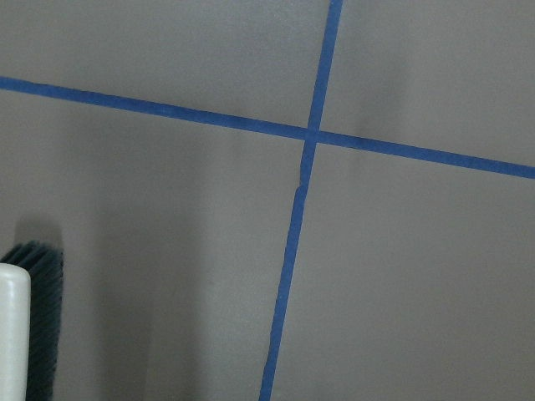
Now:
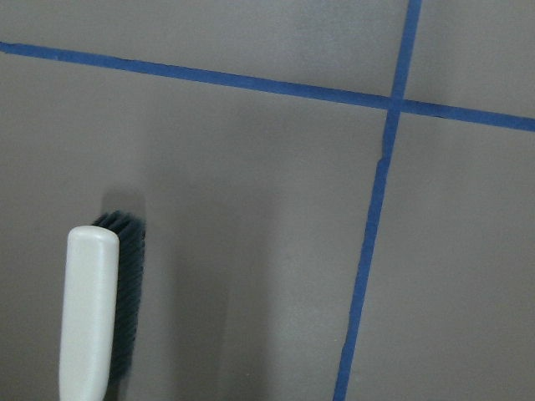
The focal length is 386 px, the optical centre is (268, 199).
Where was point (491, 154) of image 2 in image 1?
[399, 183]
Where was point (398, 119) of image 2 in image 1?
[314, 149]
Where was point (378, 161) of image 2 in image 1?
[296, 189]
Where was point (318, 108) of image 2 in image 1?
[238, 137]
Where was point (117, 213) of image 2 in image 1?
[32, 243]
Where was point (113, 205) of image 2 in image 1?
[27, 234]
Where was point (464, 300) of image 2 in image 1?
[375, 317]
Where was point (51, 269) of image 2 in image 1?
out of view
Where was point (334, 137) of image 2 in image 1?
[254, 166]
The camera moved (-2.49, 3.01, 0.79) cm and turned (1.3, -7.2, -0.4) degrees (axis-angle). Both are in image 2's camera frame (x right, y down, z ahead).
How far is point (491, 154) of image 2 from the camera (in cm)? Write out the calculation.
In image 1: (399, 183)
Lens distortion: small
Without the rotation = (399, 183) rotated by (-1.3, 7.2, 0.4) degrees = (456, 192)
Disparity in y = 192 - 154 = 38 px
Pixels from centre = 192 - 199 = -7 px
Depth = (focal length · move down - pixels from centre · move ahead) / disparity = (386 · 3.01 - (-7) · 0.79) / 38 = (1161.86 - (-5.53)) / 38 = 1167.39 / 38 = 30.7 cm
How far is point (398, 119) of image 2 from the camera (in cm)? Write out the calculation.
In image 1: (314, 149)
Lens distortion: small
Without the rotation = (314, 149) rotated by (-1.3, 7.2, 0.4) degrees = (364, 157)
Disparity in y = 157 - 119 = 38 px
Pixels from centre = 157 - 199 = -42 px
Depth = (focal length · move down - pixels from centre · move ahead) / disparity = (386 · 3.01 - (-42) · 0.79) / 38 = (1161.86 - (-33.18)) / 38 = 1195.04 / 38 = 31.4 cm
